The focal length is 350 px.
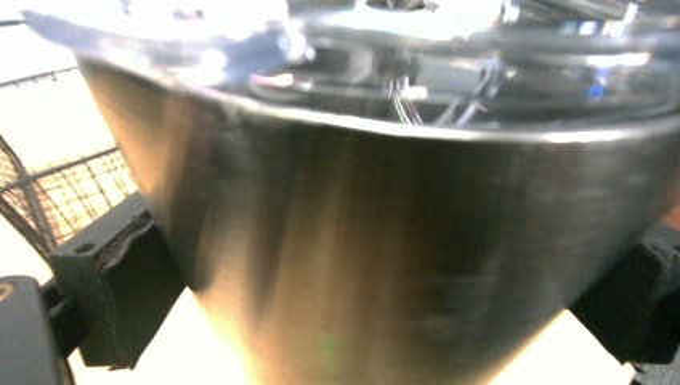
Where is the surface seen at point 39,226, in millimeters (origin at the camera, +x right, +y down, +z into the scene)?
(-239, 27, 274)

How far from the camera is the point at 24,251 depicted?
0.259m

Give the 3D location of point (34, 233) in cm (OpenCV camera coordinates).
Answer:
(-23.7, 3.1, 26.8)

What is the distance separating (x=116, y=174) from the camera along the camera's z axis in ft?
1.050

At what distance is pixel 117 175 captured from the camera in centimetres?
31.9

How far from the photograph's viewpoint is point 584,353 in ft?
0.736

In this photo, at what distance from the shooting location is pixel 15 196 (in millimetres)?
295

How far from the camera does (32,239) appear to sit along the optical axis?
0.861ft

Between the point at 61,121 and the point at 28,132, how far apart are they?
31 millimetres

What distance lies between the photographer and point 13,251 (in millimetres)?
258

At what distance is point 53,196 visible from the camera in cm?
29.8

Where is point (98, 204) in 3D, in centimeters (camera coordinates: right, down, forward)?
(-20.6, 1.0, 29.4)

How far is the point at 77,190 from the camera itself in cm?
30.5
